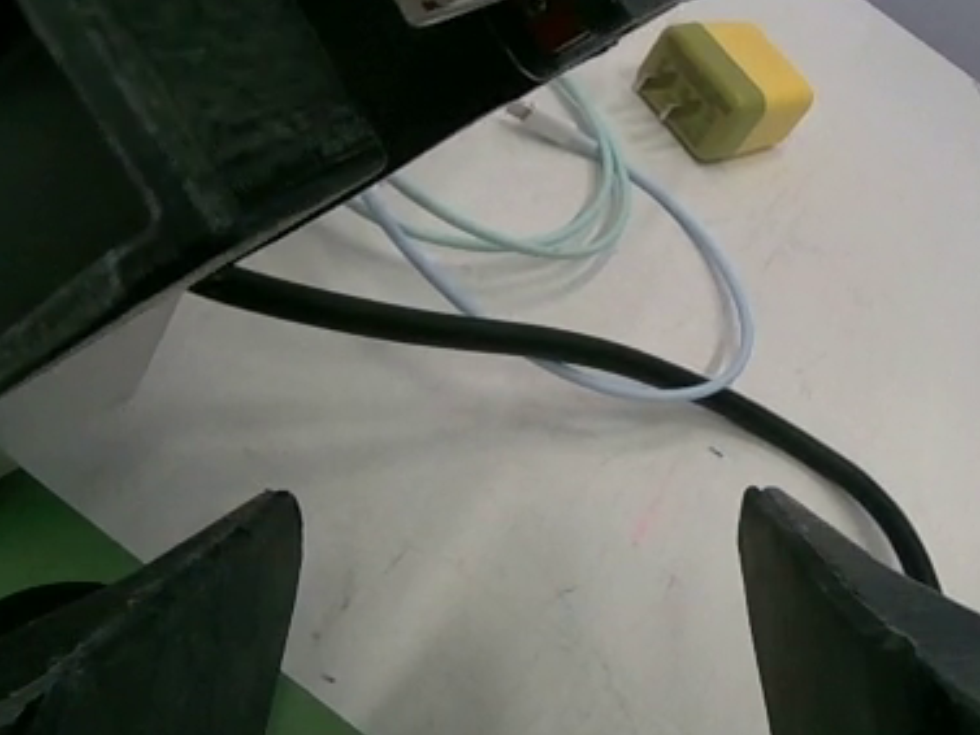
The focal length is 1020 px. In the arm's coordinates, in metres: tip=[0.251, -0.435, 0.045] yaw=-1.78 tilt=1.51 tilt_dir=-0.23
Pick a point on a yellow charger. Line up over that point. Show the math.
Yellow charger: pixel (718, 81)
Where the gripper would land: (408, 643)
Error right in the picture ≈ 0.076 m
Error up in the picture ≈ 0.187 m
Picture right, in the arm's axes = (cos(yaw), sin(yaw)) = (cos(-1.78), sin(-1.78)) = (-0.208, -0.978)
Picture up, in the arm's axes = (-sin(yaw), cos(yaw)) = (0.978, -0.208)
Move = error right × picture right + error up × picture up = 0.076 × (-0.208, -0.978) + 0.187 × (0.978, -0.208) = (0.167, -0.113) m
New position = tip + move = (0.251, -0.435) + (0.167, -0.113) = (0.418, -0.548) m
Length of the move = √(0.167² + (-0.113)²) = 0.202 m
Already lined up (within 0.02 m)? 0.202 ≥ 0.02, so no
